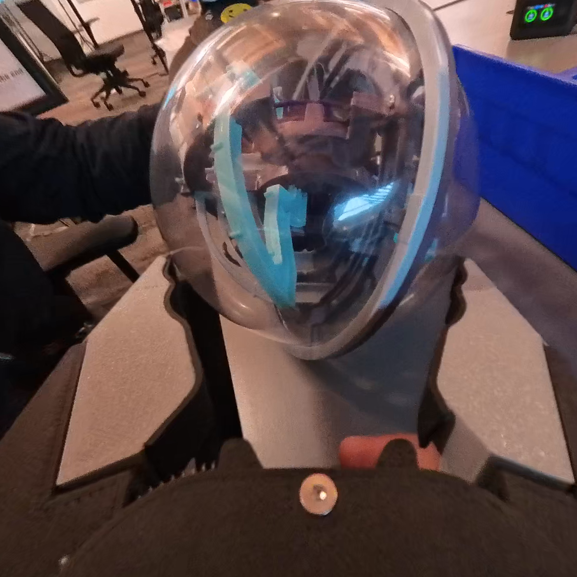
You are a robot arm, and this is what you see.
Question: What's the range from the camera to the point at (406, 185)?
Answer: About 8.9 centimeters.

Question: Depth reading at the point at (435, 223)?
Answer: About 8.6 centimeters.

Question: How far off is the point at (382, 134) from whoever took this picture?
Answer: About 9.4 centimeters.

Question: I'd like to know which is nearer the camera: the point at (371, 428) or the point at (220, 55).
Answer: The point at (220, 55).

